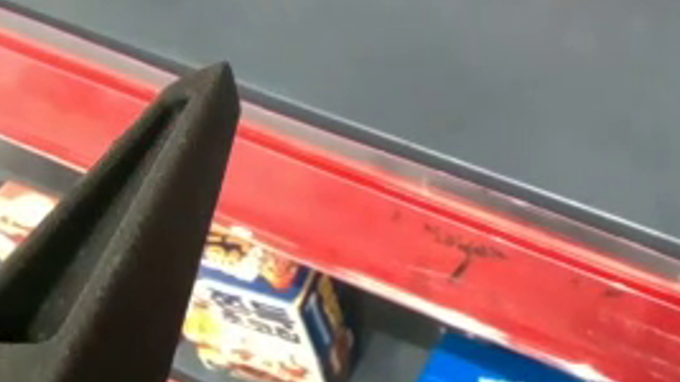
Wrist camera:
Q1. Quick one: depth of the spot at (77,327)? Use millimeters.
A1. around 85 mm

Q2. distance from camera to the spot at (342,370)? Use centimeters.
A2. around 59.8 cm

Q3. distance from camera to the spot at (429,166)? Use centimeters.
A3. around 24.9 cm

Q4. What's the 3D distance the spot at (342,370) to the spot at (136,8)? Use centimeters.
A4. around 36.1 cm

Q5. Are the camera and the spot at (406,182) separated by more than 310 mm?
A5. no

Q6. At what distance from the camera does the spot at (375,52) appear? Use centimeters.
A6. around 27.4 cm

